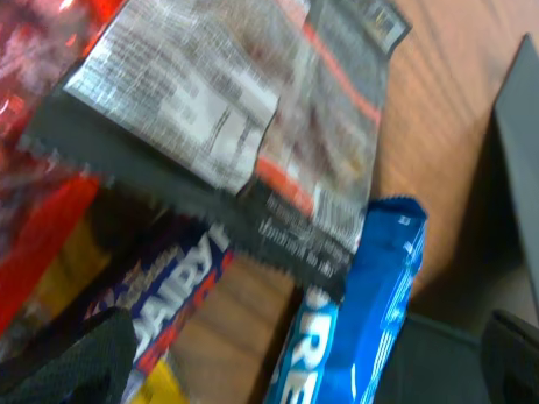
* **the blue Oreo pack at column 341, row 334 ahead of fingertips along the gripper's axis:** 4.1 centimetres
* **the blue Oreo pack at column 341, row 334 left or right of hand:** right
